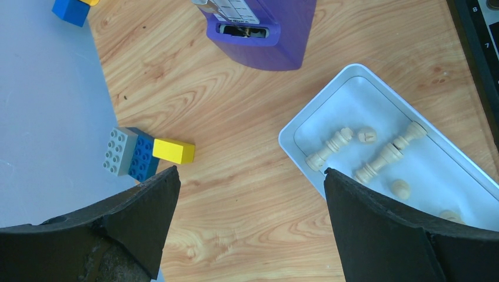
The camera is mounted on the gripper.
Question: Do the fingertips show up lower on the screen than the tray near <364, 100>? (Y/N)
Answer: Y

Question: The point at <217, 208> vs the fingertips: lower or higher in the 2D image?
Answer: lower

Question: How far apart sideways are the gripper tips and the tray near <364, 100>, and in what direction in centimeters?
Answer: 11 cm to the right

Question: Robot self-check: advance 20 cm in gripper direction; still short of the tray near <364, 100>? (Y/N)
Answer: N

